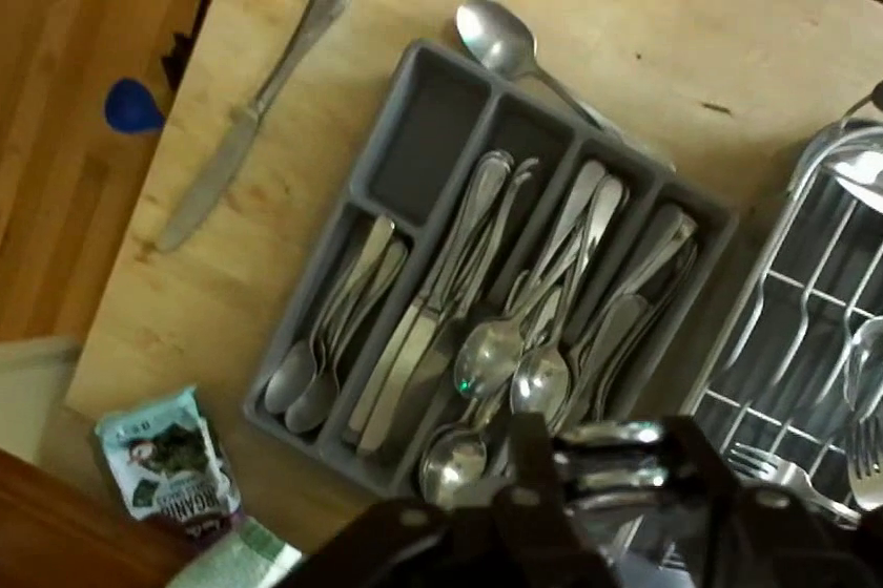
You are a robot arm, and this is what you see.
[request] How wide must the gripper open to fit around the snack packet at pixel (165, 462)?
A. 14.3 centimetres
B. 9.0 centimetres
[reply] B
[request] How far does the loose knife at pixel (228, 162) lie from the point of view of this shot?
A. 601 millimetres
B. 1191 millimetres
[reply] A
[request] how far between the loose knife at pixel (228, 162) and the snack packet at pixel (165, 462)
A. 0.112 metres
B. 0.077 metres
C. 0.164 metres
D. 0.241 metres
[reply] D
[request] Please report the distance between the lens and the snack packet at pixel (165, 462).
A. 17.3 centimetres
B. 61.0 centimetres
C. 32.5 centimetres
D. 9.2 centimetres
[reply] B
